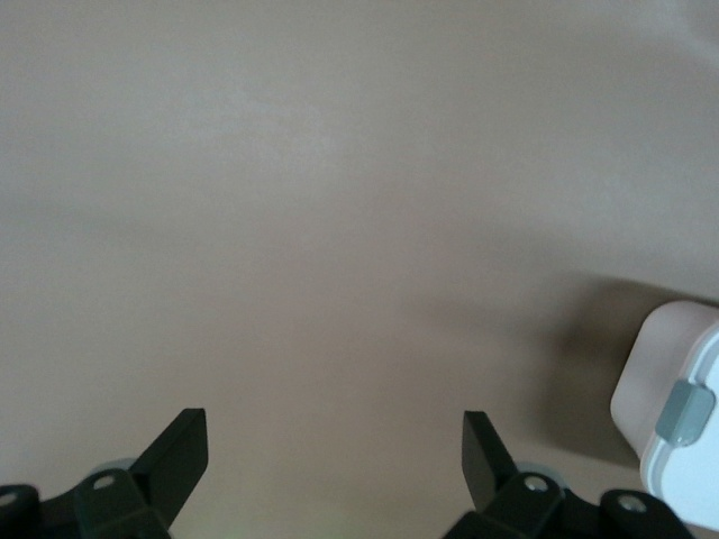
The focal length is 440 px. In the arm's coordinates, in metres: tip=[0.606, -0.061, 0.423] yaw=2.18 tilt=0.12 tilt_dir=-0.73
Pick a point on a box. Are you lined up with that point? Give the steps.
Box: at (671, 375)
Going straight down, the gripper lands at: (391, 284)
Gap right in the image ≈ 0.297 m
Gap up in the image ≈ -0.085 m
Image right, in the arm's axes = (cos(yaw), sin(yaw)) = (cos(2.18), sin(2.18)) = (-0.572, 0.820)
Image up, in the arm's axes = (-sin(yaw), cos(yaw)) = (-0.820, -0.572)
Move = gap right · image right + gap up · image up = 0.297 · (-0.572, 0.820) + (-0.085) · (-0.820, -0.572) = (-0.100, 0.292) m
New position = tip + move = (0.606, -0.061) + (-0.100, 0.292) = (0.506, 0.231) m
Distance to move = √((-0.100)² + 0.292²) = 0.309 m
Lined up (within 0.02 m)? 0.309 ≥ 0.02, so no
